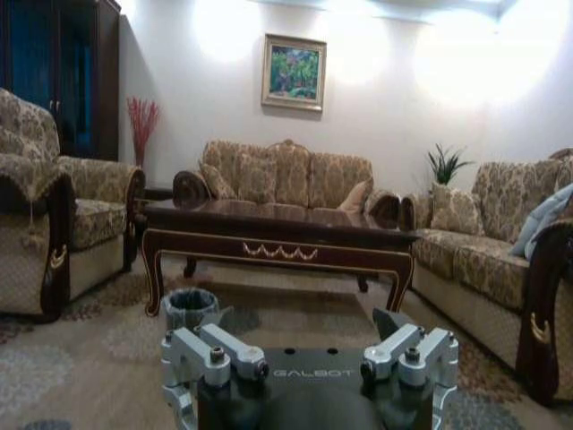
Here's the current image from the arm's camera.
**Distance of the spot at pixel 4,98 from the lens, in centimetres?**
186.3 centimetres

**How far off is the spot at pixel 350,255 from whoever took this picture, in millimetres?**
1754 millimetres

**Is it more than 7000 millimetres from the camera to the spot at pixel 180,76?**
no

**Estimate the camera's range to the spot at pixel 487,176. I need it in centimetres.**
251.8 centimetres

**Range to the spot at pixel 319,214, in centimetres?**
218.2 centimetres

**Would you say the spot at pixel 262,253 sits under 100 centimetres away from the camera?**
no

